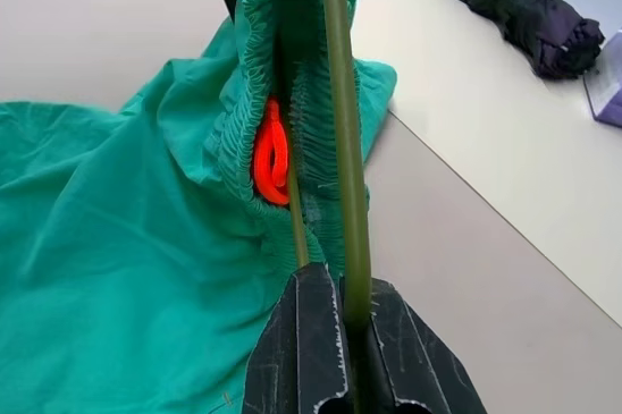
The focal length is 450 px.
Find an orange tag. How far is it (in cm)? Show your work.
Location: (271, 154)
Opposite edges: (269, 98), (271, 203)
Apparent span = √((271 − 269)² + (203 − 98)²) = 105 px
True span ≈ 3.1 cm
Depth = focal length × true span ÷ apparent span = 450 × 3.1 ÷ 105 = 13.3 cm
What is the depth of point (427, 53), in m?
0.487
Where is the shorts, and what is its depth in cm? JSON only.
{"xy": [81, 268], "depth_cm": 24.7}
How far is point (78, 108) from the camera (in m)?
0.306
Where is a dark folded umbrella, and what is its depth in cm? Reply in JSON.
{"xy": [531, 25], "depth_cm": 49.9}
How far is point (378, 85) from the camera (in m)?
0.400
